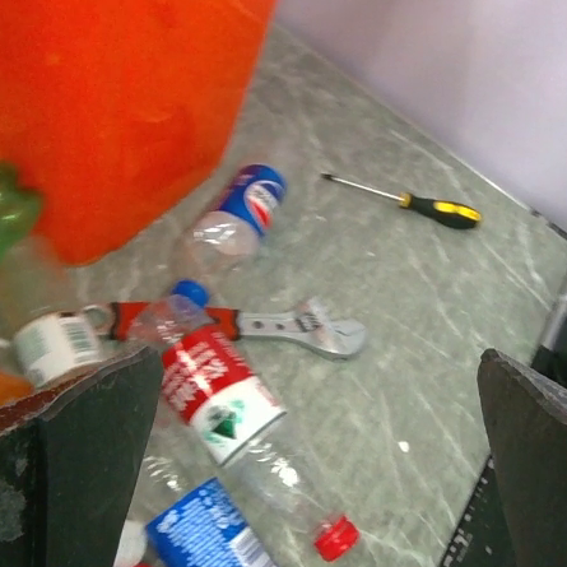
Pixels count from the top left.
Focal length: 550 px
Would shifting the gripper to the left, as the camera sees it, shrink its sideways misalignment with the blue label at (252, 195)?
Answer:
yes
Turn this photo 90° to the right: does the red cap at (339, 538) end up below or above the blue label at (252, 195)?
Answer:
below
